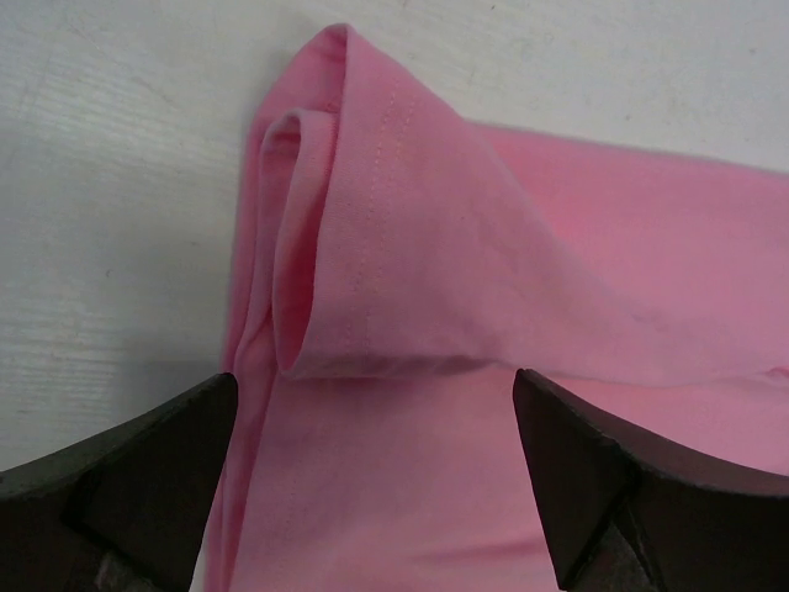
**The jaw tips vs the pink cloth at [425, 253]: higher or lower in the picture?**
lower

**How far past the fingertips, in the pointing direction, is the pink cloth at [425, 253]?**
around 29 mm

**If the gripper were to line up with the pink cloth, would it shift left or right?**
right

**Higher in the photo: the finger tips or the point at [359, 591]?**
the finger tips

